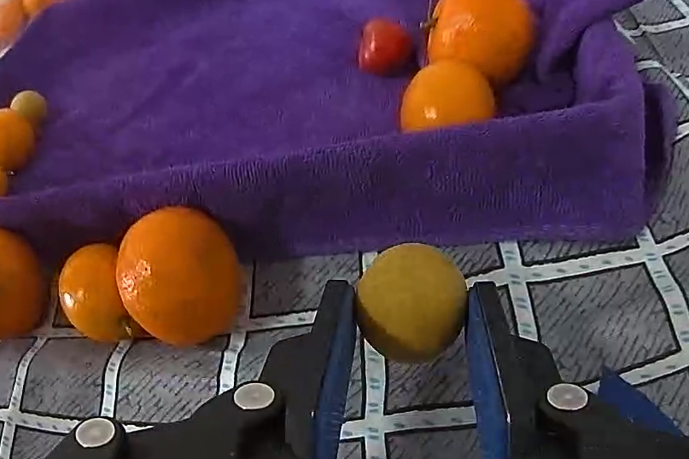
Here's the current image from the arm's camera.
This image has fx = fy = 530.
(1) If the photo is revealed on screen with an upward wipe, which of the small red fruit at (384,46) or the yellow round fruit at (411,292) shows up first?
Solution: the yellow round fruit
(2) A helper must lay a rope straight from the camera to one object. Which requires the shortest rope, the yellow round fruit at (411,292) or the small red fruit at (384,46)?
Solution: the yellow round fruit
